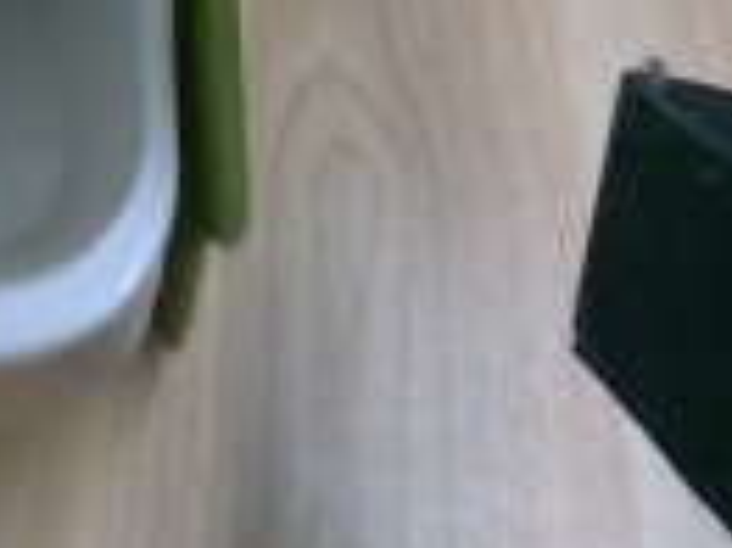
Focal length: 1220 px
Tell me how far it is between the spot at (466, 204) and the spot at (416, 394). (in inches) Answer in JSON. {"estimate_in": 1.2}
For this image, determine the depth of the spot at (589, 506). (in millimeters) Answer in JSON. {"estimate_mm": 170}
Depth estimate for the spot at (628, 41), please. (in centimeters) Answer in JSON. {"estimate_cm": 20.5}
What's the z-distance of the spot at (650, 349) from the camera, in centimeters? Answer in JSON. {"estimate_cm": 10.5}
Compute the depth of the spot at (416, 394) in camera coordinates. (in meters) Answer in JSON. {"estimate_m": 0.172}
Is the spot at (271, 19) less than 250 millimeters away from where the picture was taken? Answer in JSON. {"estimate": true}
